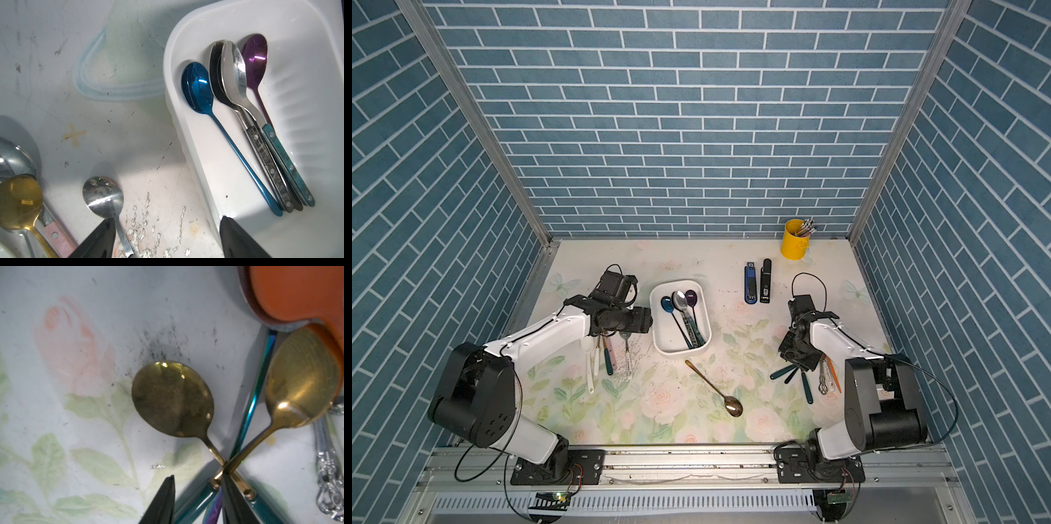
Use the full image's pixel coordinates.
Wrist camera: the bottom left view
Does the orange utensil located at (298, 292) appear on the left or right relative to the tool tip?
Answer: right
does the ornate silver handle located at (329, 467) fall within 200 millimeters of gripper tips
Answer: yes
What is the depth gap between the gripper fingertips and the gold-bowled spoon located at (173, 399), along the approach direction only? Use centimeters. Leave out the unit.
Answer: 0.8
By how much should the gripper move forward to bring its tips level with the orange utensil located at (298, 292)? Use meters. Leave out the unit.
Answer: 0.007
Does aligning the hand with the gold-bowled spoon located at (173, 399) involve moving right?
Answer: no
